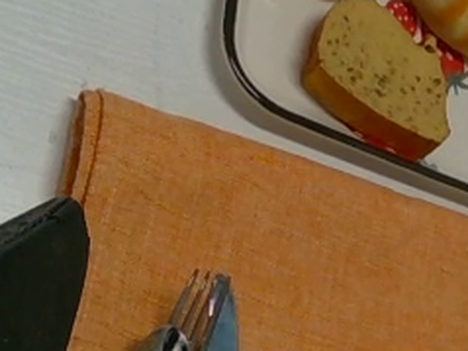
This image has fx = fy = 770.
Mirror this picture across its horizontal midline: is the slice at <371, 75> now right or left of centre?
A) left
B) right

B

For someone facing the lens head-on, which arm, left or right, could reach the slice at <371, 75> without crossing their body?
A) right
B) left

B

